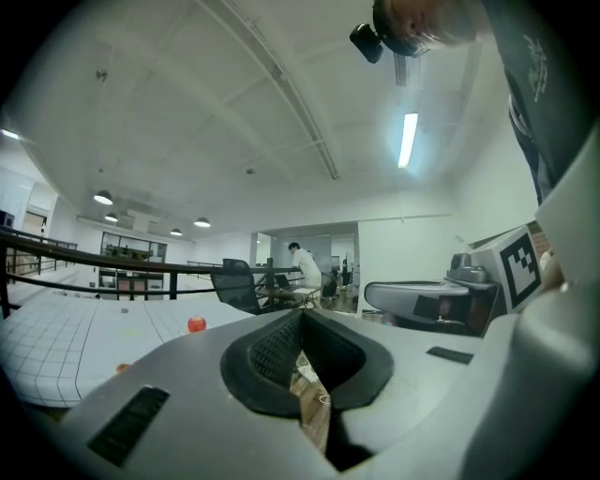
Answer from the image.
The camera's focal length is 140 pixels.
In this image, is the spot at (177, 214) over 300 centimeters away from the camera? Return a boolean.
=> True
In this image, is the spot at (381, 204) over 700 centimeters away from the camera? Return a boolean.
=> False
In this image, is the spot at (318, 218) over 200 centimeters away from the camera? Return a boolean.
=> True
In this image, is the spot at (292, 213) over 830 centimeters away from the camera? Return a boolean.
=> False
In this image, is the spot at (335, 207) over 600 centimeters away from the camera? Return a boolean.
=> False
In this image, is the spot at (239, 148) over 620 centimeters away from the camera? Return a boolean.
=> False
